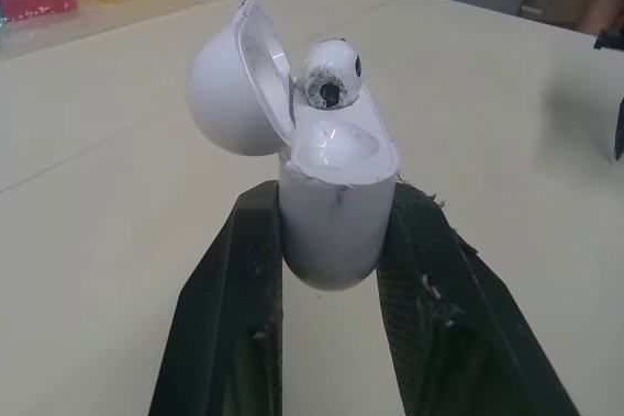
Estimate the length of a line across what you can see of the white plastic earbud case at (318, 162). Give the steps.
Physical span ≈ 4.8 cm
Edges: (228, 25), (379, 256)
Span in the image = √((379 − 228)² + (256 − 25)²) = 276 px
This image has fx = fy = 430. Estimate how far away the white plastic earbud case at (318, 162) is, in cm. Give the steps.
Distance = focal length × physical span ÷ span in the image = 430 × 4.8 ÷ 276 = 7.5 cm
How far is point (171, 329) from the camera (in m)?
0.060
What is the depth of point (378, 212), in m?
0.071
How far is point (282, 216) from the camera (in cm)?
7.5
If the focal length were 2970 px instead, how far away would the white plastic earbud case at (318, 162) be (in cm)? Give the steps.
Distance = focal length × physical span ÷ span in the image = 2970 × 4.8 ÷ 276 = 51.7 cm
